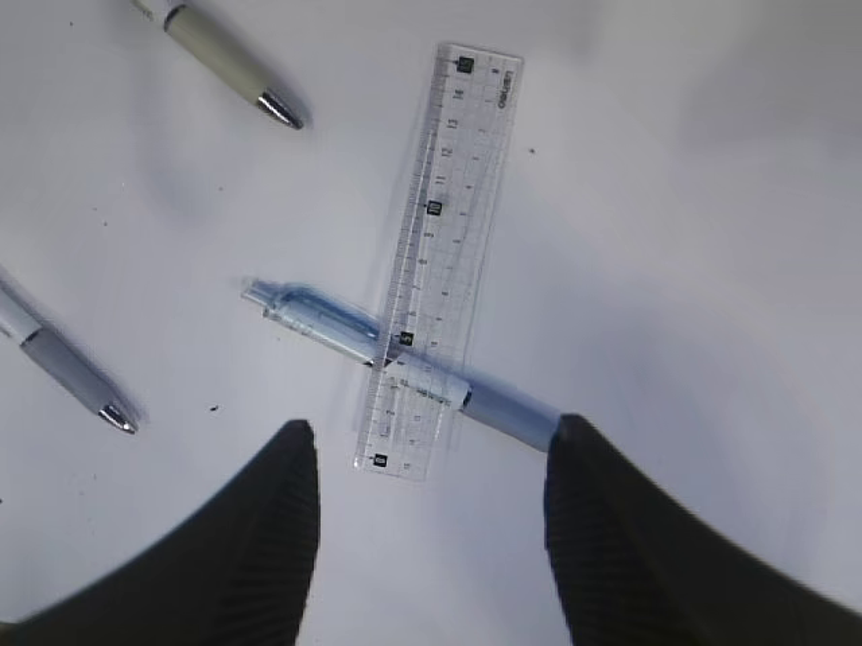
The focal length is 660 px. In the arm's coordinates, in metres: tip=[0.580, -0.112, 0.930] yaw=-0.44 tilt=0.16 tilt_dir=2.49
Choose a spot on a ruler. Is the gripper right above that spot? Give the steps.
Ruler: pixel (468, 121)
Going straight down, the gripper lands at: (475, 229)
Offset right in the image: about -0.003 m
Offset up in the image: about 0.037 m
Image right, in the arm's axes = (cos(yaw), sin(yaw)) = (cos(-0.44), sin(-0.44)) = (0.905, -0.426)
Image up, in the arm's axes = (-sin(yaw), cos(yaw)) = (0.426, 0.905)
Move = offset right * image right + offset up * image up = -0.003 * (0.905, -0.426) + 0.037 * (0.426, 0.905) = (0.013, 0.035) m
New position = tip + move = (0.580, -0.112) + (0.013, 0.035) = (0.593, -0.077) m
Distance to move = sqrt(0.013^2 + 0.035^2) = 0.037 m
Lined up (within 0.02 m)? 0.037 >= 0.02, so no
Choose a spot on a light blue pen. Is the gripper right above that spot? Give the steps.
Light blue pen: pixel (340, 326)
Going straight down, the gripper lands at: (475, 229)
Offset right in the image: about -0.050 m
Offset up in the image: about -0.038 m
Image right, in the arm's axes = (cos(yaw), sin(yaw)) = (cos(-0.44), sin(-0.44)) = (0.905, -0.426)
Image up, in the arm's axes = (-sin(yaw), cos(yaw)) = (0.426, 0.905)
Move = offset right * image right + offset up * image up = -0.050 * (0.905, -0.426) + (-0.038) * (0.426, 0.905) = (-0.061, -0.013) m
New position = tip + move = (0.580, -0.112) + (-0.061, -0.013) = (0.519, -0.125) m
Distance to move = sqrt((-0.061)^2 + (-0.013)^2) = 0.062 m
Lined up (within 0.02 m)? 0.062 >= 0.02, so no
